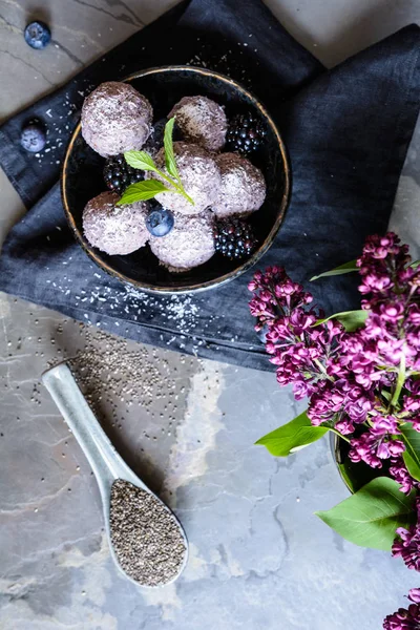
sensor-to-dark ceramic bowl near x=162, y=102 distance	0.567m
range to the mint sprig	0.510m
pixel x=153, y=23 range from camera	0.602m
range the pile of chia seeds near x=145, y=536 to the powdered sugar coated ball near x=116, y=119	0.251m
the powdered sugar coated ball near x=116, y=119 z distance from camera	0.528m
